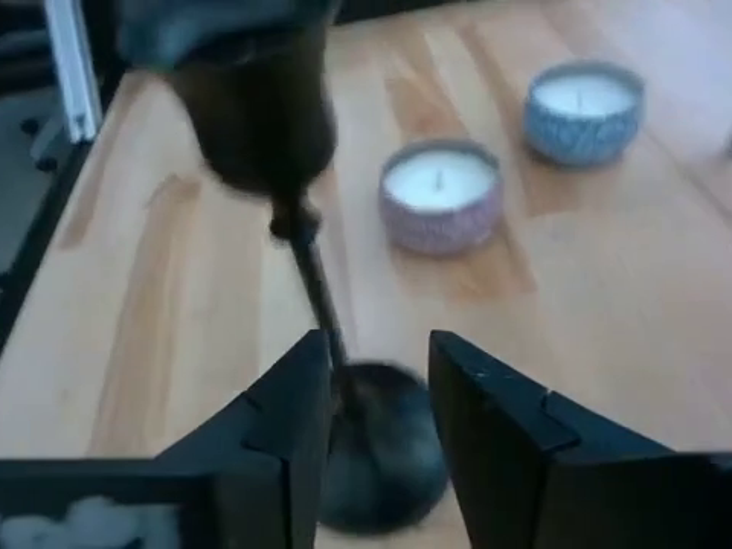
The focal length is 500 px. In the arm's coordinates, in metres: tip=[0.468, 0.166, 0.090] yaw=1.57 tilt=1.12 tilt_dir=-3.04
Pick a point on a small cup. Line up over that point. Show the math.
Small cup: at (263, 105)
Where the gripper would land: (427, 498)
Offset right in the image ~ -0.009 m
Offset up in the image ~ 0.005 m
Image right, in the arm's axes = (cos(yaw), sin(yaw)) = (cos(1.57), sin(1.57)) = (0.001, 1.000)
Image up, in the arm's axes = (-sin(yaw), cos(yaw)) = (-1.000, 0.001)
Move = offset right * image right + offset up * image up = -0.009 * (0.001, 1.000) + 0.005 * (-1.000, 0.001) = (-0.005, -0.009) m
Goal = tip + move = (0.468, 0.166) + (-0.005, -0.009) = (0.463, 0.157) m
Distance to move = sqrt((-0.005)**2 + (-0.009)**2) = 0.010 m
Lined up before the move (within 0.02 m)? 0.010 < 0.02, so yes
